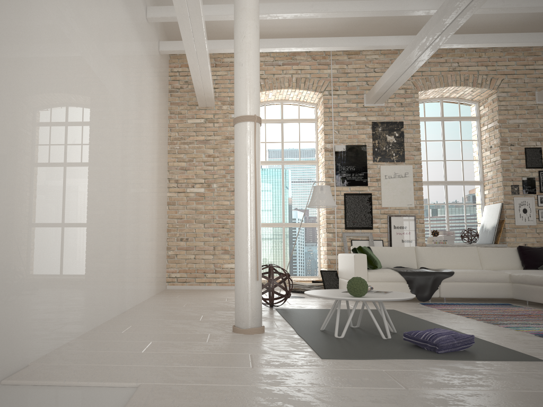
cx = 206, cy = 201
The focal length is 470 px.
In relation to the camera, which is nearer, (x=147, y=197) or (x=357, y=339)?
(x=357, y=339)

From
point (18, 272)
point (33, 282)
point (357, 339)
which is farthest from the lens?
point (357, 339)

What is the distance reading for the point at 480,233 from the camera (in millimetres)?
9106

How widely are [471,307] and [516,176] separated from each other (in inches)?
156

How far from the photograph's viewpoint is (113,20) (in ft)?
16.6

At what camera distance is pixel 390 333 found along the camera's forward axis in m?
4.04

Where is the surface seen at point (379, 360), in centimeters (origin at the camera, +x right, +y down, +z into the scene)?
(112, 103, 306)

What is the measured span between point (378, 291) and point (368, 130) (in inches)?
212

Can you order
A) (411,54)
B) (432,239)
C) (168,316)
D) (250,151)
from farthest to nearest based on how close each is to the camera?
(432,239)
(411,54)
(168,316)
(250,151)

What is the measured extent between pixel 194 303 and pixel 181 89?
15.1 ft

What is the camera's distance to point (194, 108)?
30.1 feet

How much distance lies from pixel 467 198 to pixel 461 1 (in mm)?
5193

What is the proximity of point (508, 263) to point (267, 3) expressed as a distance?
5329 millimetres

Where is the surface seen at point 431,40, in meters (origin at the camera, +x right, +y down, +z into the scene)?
(2.98, -2.13, 6.25)

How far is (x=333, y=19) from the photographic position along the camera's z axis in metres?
8.33

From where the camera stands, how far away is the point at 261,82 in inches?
361

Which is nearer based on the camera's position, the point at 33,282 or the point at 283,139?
the point at 33,282

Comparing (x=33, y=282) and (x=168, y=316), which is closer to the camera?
(x=33, y=282)

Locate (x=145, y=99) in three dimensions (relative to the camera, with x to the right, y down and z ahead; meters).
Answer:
(-0.88, -1.46, 6.81)

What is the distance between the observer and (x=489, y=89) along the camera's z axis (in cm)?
889

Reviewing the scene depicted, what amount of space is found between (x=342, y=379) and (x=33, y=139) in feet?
7.71

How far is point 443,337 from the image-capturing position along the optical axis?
3277mm

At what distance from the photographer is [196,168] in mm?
9063
